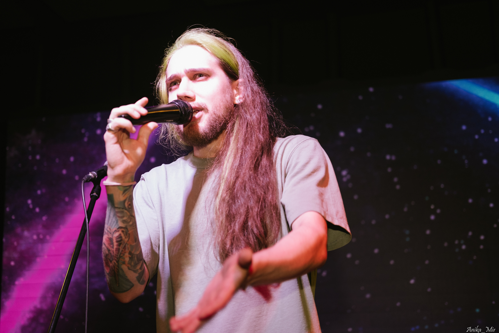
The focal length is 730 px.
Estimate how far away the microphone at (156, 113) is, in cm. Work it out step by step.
Opposite edges: (119, 116), (192, 115)
Actual size parallel to the image plane ≈ 14.3 cm
Apparent size = √((192 - 119)² + (116 - 115)²) = 73 px
Depth = focal length × actual size / apparent size = 730 × 14.3 / 73 = 143.0 cm
